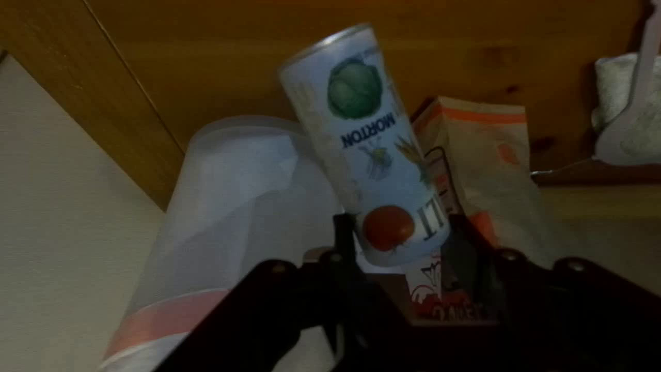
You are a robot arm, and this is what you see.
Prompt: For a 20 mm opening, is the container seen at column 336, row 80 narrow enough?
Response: No

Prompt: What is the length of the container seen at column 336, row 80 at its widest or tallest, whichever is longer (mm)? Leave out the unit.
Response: 87

